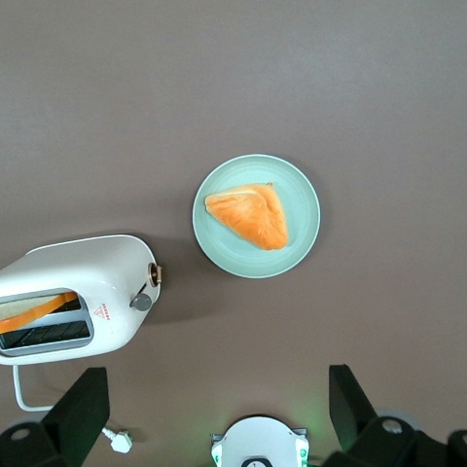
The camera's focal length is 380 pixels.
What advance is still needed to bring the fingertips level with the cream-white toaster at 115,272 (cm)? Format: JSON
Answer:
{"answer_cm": 33.7}
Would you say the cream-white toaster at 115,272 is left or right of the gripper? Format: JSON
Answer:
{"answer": "left"}
